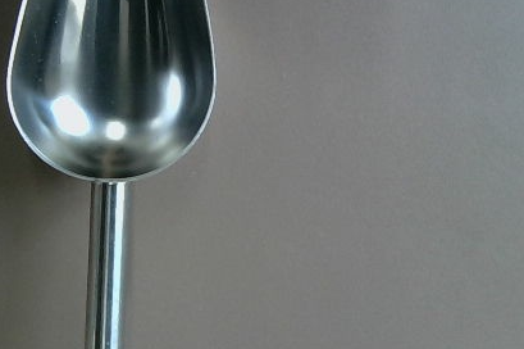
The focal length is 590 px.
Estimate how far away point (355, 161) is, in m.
0.326
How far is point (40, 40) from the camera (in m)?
0.283
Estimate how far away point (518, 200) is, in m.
0.332
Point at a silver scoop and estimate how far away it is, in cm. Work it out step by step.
Pixel: (112, 93)
Edge pixels: (13, 118), (184, 154)
Apparent size = √((184 - 13)² + (154 - 118)²) = 175 px
True size ≈ 8.0 cm
Depth = focal length × true size / apparent size = 590 × 8.0 / 175 = 27.0 cm
